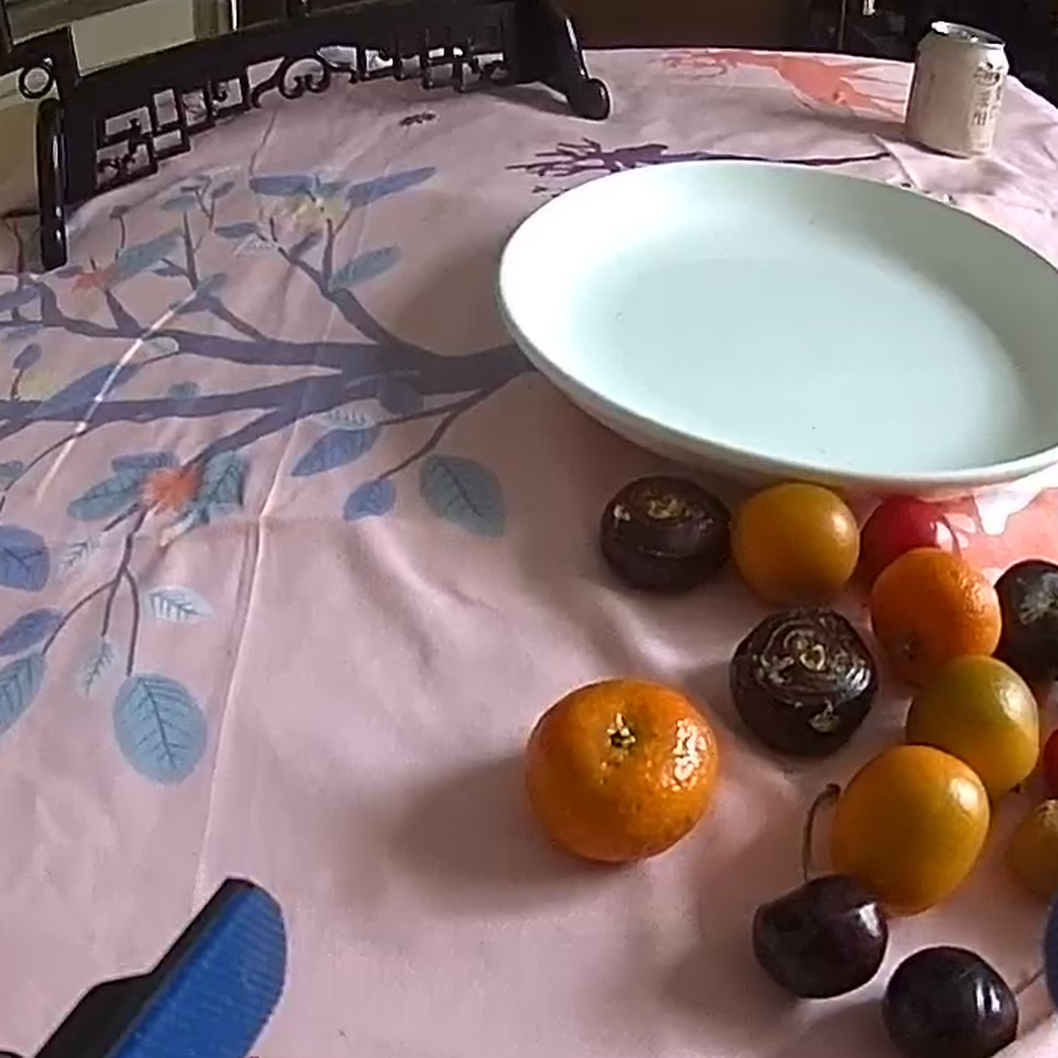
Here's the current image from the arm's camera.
Should the camera pan left to bring the white plate near (x=748, y=316) to the centre of the shot?
[A] yes
[B] no
B
Would the right arm have the shorter reach to the white plate near (x=748, y=316), if arms stood at the photo's left and right edges?
[A] no
[B] yes
B
